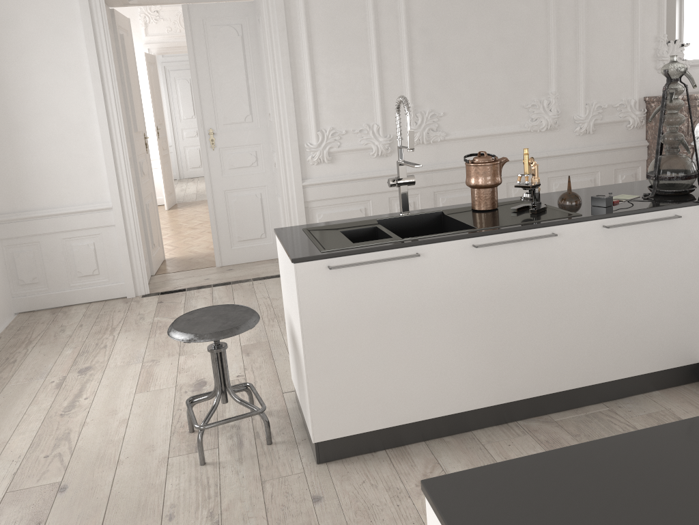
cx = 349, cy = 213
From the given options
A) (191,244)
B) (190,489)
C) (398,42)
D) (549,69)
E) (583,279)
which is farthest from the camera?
(191,244)

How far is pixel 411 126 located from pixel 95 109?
2.63 meters

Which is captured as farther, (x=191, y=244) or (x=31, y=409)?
(x=191, y=244)

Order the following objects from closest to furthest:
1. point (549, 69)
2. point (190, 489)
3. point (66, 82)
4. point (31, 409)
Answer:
point (190, 489)
point (31, 409)
point (66, 82)
point (549, 69)

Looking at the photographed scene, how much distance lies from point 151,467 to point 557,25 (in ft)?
16.3

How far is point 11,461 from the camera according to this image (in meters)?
2.73

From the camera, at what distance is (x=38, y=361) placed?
3848 mm

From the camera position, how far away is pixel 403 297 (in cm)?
246

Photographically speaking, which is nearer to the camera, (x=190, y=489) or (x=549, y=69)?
(x=190, y=489)

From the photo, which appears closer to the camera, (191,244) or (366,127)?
(366,127)

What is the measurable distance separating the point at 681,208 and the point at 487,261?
953 mm

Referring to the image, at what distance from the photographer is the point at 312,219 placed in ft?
17.5

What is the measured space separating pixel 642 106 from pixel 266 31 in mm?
3700

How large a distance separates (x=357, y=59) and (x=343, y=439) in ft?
11.5

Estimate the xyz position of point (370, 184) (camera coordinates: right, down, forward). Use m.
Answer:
(0.19, -0.26, 5.38)

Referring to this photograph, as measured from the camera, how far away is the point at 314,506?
224 centimetres

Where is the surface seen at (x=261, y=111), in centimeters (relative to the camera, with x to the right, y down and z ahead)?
(-83, -96, 563)

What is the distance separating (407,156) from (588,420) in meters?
3.18

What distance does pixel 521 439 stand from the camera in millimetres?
2553

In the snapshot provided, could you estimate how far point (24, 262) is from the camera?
483 centimetres

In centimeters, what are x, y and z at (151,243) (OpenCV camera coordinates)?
(-189, 28, 576)

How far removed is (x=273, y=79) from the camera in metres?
5.06

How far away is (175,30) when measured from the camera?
9690mm
